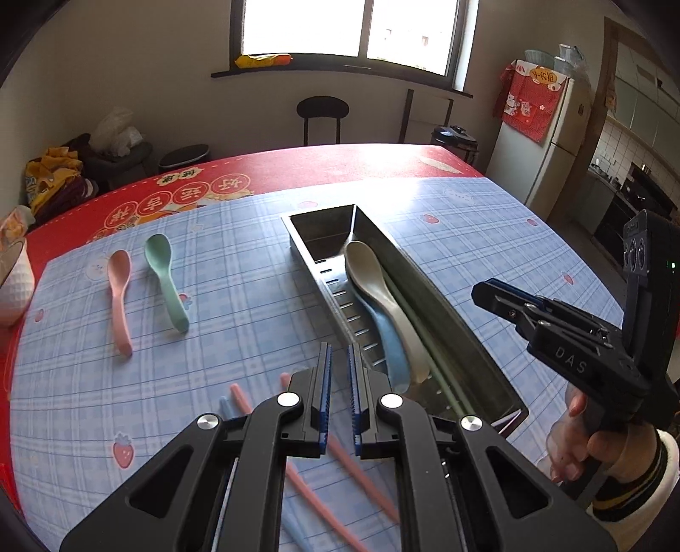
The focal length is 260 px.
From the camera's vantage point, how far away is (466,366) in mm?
195

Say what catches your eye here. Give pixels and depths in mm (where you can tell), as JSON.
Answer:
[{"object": "light blue plastic spoon", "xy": [393, 353], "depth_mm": 198}, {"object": "pink plastic spoon", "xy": [118, 297], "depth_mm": 204}, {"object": "thin pale green chopstick", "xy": [429, 340], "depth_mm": 223}, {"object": "mint green plastic spoon", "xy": [166, 280], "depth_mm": 224}, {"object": "striped cuff", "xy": [647, 481]}, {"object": "beige plastic spoon", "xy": [374, 280], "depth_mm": 249}]

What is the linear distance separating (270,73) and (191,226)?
3.369ft

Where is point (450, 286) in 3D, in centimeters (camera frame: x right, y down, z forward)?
(12.7, 0.4, 27.8)

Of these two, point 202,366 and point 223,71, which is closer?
point 202,366

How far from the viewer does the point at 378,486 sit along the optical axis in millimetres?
139

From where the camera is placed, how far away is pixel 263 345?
0.696 ft

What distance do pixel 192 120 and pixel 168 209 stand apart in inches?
35.08

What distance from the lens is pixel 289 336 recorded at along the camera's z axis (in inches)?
8.70

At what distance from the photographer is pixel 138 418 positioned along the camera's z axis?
147 millimetres

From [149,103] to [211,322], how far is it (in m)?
1.183

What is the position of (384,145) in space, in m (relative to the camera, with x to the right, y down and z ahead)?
(0.119, -0.349, 0.598)

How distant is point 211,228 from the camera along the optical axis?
31.6 centimetres

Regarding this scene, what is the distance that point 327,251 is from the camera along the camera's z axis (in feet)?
0.982

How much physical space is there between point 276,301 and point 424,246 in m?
0.198

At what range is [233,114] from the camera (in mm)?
944

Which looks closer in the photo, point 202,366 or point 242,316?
point 202,366
